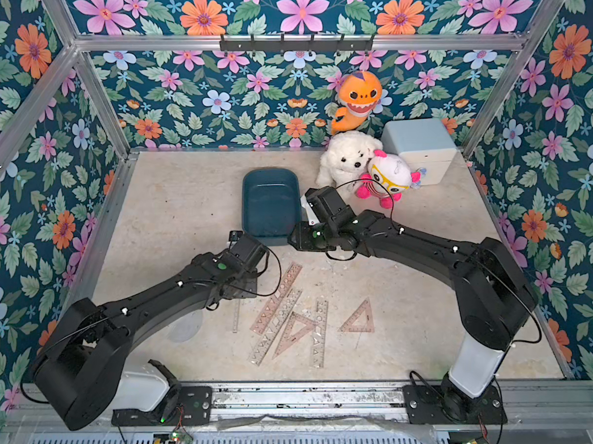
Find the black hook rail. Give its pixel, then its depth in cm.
(253, 44), 93.5 cm
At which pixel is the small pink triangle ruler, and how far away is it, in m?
(349, 326), 0.861 m
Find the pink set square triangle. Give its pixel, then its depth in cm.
(286, 339), 84.1 cm
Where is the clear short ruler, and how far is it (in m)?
(319, 334), 0.847 m
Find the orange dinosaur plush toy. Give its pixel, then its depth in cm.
(360, 92), 98.0 cm
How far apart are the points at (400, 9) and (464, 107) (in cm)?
42.5
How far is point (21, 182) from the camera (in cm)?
80.1
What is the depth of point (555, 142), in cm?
88.8
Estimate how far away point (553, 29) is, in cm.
88.9
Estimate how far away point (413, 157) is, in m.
1.021
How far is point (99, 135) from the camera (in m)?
1.133
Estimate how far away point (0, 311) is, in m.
0.736
